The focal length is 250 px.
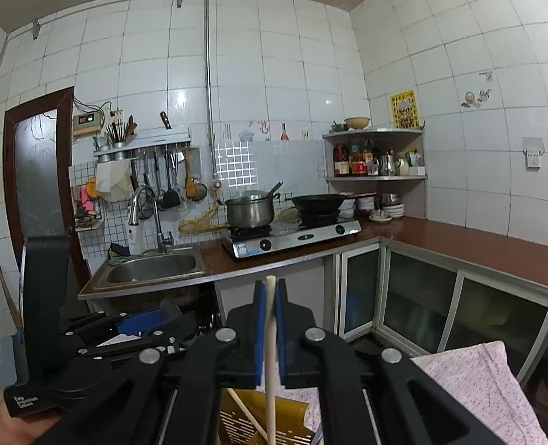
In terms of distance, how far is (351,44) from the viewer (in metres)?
1.763

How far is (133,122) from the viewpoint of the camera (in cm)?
119.5

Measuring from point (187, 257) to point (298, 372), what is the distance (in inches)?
50.18

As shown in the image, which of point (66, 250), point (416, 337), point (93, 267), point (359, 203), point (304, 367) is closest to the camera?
point (304, 367)

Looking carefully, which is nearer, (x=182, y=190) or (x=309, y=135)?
(x=182, y=190)

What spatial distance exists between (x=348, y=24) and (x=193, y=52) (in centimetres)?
151.7

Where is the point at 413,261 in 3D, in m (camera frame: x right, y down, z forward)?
(0.737, 0.206, 1.152)

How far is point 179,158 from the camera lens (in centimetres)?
135.4

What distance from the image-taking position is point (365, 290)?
4.504 feet

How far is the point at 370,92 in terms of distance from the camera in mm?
1839

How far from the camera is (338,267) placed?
4.059 ft

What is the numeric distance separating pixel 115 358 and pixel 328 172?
184.2 centimetres

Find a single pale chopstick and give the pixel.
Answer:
(271, 384)

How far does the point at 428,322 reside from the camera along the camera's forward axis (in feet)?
3.486

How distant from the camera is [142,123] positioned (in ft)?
4.196

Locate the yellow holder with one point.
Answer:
(264, 435)

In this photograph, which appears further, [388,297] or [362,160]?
[362,160]

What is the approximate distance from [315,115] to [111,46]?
5.195ft

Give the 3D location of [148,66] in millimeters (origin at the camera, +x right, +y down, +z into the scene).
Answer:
(-807, -1015, 1217)
